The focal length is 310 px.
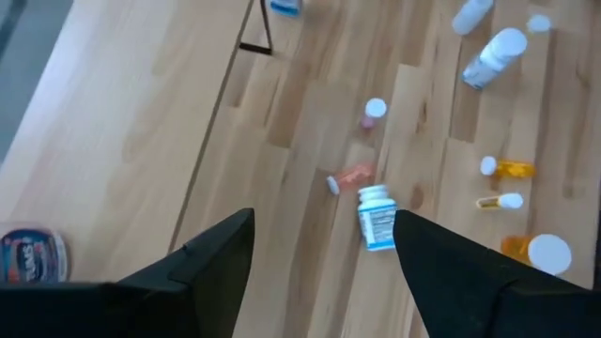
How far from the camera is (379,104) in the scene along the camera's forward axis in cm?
40.0

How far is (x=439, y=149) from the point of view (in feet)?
1.469

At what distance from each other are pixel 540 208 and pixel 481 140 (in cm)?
12.5

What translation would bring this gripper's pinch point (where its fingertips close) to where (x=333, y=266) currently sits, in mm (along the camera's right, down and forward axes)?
(33, 112, 312)

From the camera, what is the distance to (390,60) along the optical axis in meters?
0.476

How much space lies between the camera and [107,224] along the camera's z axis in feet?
0.957

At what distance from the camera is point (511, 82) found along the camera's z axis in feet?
1.522

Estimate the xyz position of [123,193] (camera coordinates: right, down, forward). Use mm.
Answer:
(-175, 22, 296)

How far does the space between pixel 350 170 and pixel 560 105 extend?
0.334 metres

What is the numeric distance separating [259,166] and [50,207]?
0.244 meters

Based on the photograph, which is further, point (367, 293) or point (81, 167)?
point (367, 293)

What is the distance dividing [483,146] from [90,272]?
51.2 centimetres

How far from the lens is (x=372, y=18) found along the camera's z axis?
0.490 meters

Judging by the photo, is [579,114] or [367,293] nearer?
[367,293]

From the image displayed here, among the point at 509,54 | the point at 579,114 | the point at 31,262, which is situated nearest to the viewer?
the point at 31,262

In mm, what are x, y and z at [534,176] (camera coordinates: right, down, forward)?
(337, 8, 436)

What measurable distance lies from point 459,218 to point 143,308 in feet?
1.511

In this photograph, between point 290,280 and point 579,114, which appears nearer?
point 290,280

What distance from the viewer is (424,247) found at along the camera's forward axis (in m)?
0.085

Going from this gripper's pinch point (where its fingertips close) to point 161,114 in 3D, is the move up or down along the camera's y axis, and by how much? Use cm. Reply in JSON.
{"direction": "up", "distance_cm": 7.8}

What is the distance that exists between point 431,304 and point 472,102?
1.512 feet

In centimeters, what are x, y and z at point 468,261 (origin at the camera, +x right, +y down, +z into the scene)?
(3.7, 2.0, 6.8)

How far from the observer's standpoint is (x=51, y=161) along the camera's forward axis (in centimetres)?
30.4

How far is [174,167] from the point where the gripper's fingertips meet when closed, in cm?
23.5

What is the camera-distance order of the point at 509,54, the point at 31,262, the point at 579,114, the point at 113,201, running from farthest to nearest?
the point at 579,114 → the point at 509,54 → the point at 113,201 → the point at 31,262

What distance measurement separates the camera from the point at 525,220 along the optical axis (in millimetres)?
426

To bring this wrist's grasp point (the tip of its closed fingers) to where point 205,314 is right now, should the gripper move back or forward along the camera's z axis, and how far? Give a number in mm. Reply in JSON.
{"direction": "back", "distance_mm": 46}
